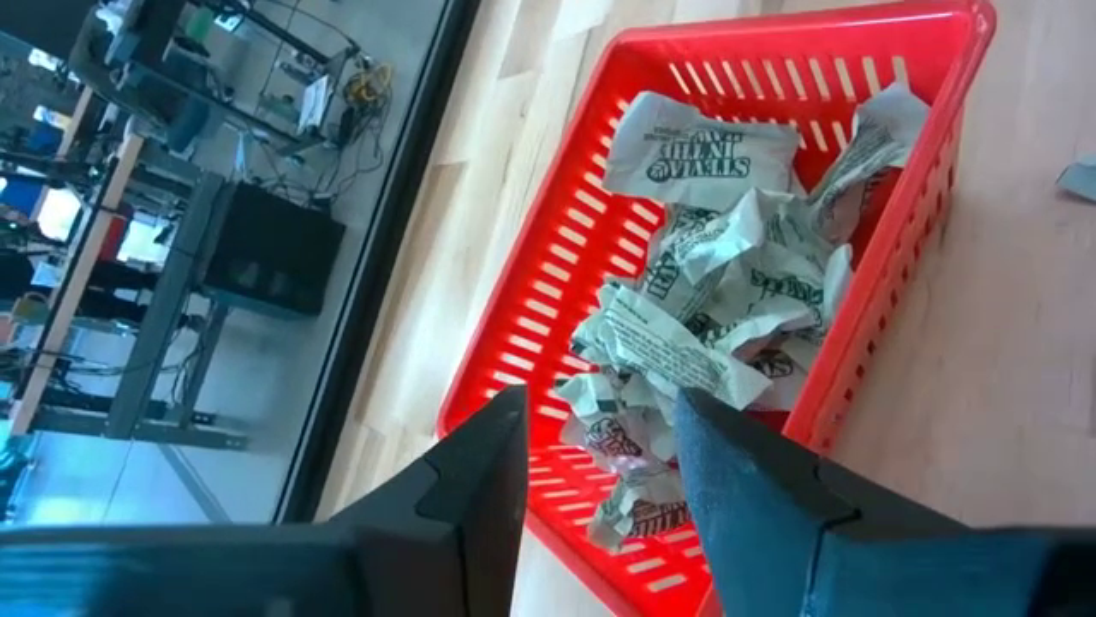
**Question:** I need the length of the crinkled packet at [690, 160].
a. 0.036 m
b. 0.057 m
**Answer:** b. 0.057 m

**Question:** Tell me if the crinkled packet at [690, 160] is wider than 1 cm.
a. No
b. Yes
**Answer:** b. Yes

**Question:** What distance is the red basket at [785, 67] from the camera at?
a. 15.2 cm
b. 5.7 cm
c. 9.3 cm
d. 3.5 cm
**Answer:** a. 15.2 cm

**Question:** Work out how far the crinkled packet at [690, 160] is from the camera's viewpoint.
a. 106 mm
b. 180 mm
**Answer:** b. 180 mm

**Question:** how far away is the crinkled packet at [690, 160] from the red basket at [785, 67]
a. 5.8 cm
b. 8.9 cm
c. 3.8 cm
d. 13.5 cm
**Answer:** c. 3.8 cm

